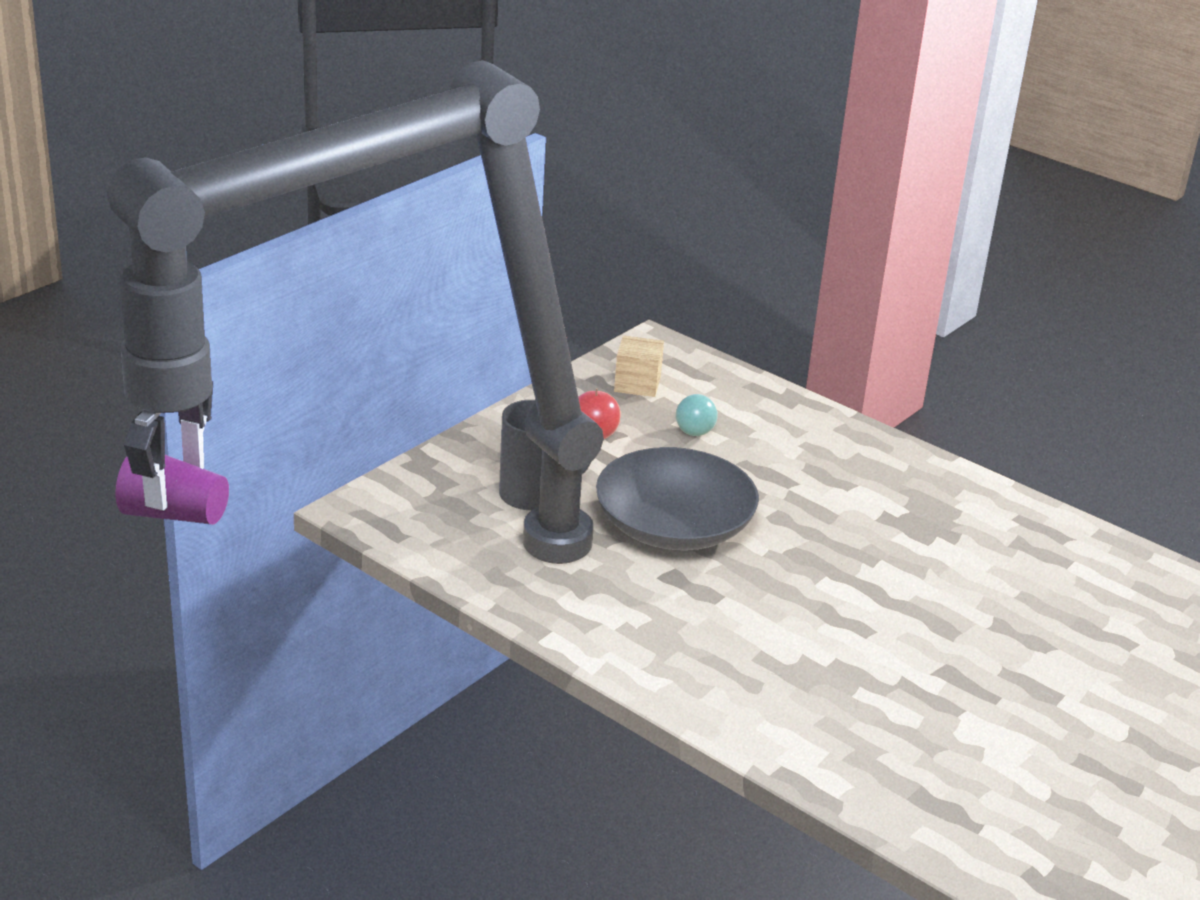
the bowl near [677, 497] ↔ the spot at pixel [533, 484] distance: 0.19 m
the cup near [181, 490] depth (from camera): 1.78 m
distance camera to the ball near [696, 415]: 2.37 m
